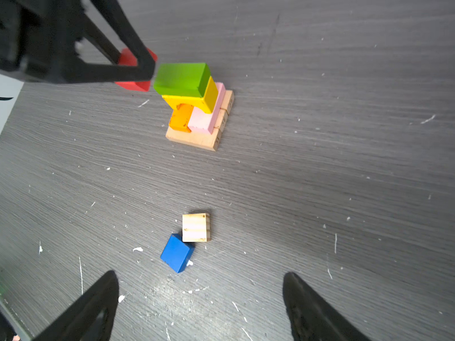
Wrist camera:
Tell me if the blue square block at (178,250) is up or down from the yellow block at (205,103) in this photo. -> down
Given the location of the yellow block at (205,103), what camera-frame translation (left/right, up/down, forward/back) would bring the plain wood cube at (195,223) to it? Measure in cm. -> right: 1.1 cm, up: 12.7 cm and back: 0.6 cm
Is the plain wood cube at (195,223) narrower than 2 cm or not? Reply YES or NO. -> NO
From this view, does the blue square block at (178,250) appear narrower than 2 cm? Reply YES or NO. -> NO
